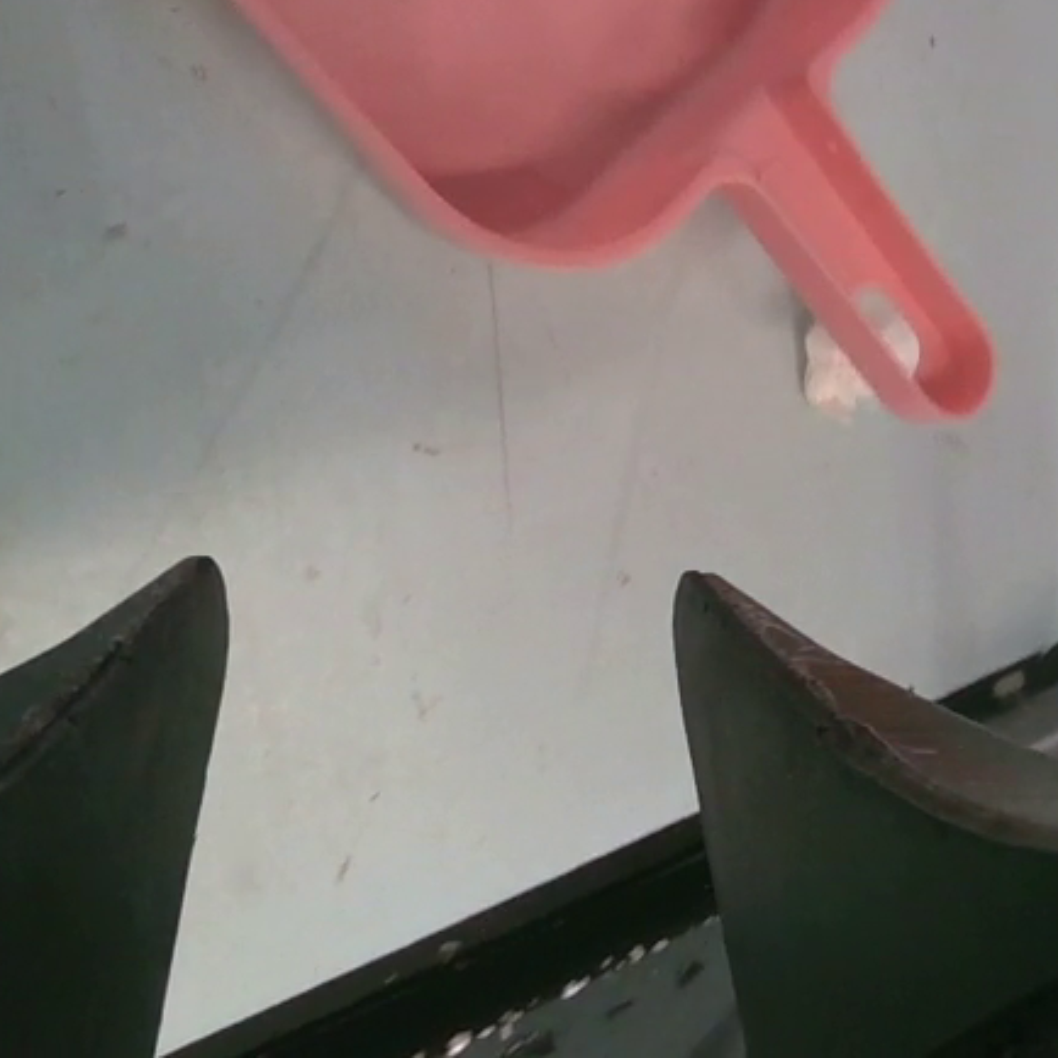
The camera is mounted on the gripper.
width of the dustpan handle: 0.025m
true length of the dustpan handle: 0.082m
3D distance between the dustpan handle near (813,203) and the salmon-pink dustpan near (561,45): 0.063m
